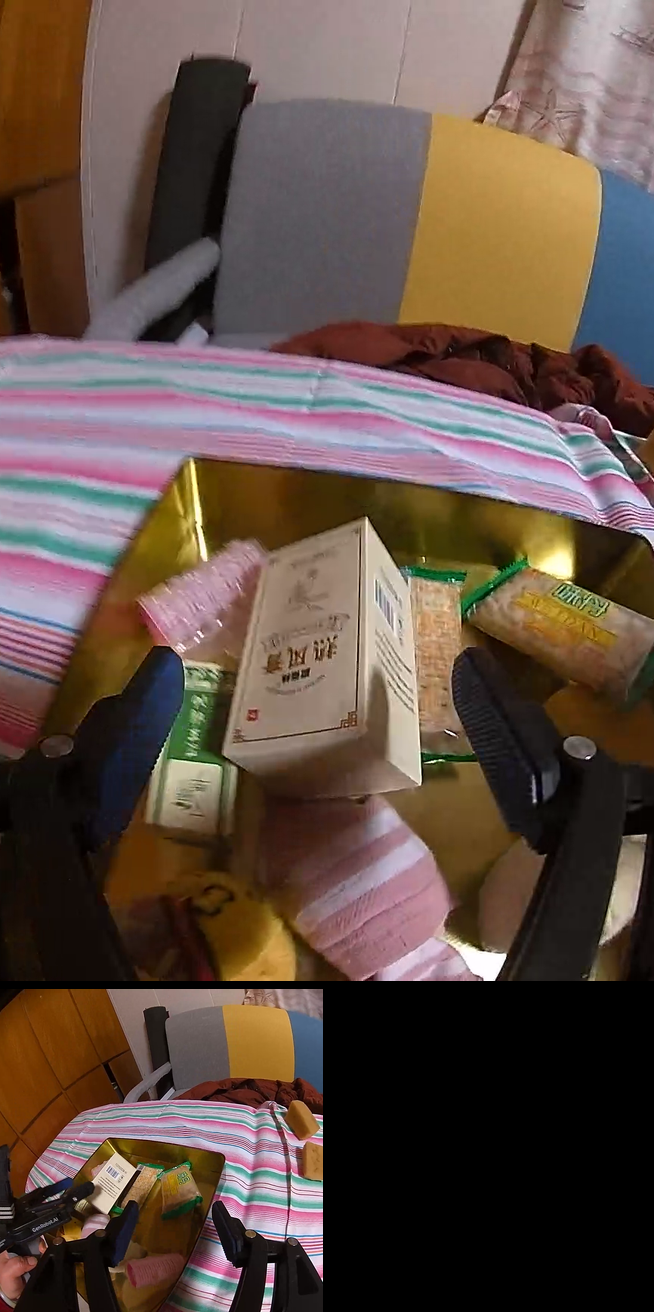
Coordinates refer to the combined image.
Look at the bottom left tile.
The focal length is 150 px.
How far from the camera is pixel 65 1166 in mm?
437

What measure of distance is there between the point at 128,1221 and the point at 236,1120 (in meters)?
0.319

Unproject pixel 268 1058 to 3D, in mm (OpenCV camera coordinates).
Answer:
(532, -499, 537)

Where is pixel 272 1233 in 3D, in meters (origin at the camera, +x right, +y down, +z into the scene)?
(0.148, 0.110, 0.142)

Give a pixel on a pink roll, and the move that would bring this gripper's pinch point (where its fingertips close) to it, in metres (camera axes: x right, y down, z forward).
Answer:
(156, 1270), offset (-0.020, 0.070, -0.008)

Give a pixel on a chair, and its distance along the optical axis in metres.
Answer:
[250,1044], 0.550 metres

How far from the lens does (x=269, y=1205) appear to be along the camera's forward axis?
6.67 inches

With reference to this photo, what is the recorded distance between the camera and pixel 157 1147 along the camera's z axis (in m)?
0.281

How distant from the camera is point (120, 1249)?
0.071 m

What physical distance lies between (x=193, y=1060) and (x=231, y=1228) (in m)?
0.938

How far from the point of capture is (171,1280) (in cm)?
11.3

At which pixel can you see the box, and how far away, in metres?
[113,1183], 0.238 metres

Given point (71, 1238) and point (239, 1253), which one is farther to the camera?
point (71, 1238)

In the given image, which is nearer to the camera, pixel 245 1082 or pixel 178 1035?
pixel 245 1082

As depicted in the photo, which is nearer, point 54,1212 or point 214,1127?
point 54,1212

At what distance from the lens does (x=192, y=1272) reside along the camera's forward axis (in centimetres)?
14.5

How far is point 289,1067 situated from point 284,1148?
666mm

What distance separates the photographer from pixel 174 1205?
0.579 ft

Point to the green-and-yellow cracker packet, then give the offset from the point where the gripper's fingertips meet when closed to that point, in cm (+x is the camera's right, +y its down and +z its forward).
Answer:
(178, 1193), offset (0.9, 0.8, 6.5)

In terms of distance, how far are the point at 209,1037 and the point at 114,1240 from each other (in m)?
0.941

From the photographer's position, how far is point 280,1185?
183 millimetres

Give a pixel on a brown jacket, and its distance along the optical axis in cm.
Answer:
(262,1091), 46.7 cm
